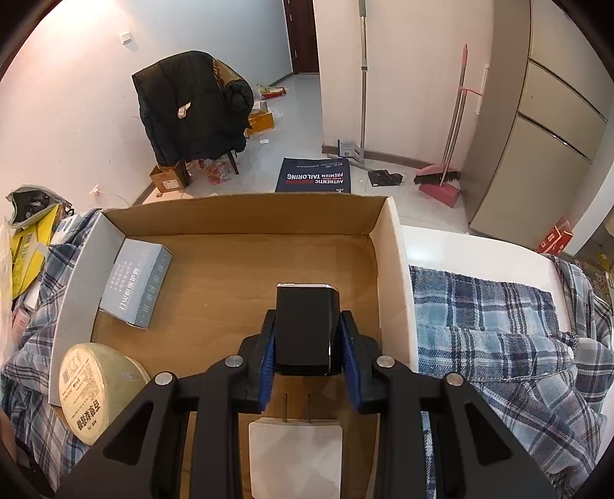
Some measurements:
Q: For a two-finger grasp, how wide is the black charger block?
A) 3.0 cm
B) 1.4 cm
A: A)
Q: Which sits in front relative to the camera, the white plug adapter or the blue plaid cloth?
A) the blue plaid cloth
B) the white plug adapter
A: B)
